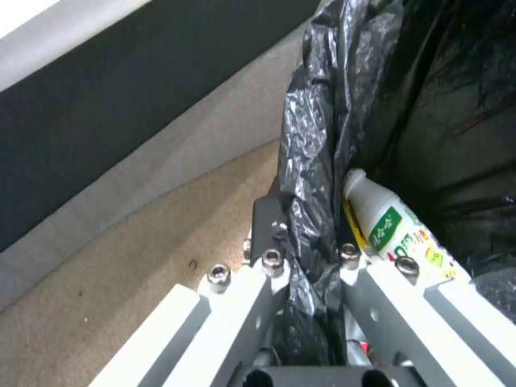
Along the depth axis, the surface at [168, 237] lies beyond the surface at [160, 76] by 22.3 cm.
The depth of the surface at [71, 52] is 20.5 cm.
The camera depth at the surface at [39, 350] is 45.1 cm.
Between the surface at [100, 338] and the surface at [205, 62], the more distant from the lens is the surface at [100, 338].
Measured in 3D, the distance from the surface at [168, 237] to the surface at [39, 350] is 26.0 cm.
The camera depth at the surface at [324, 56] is 10.7 cm.
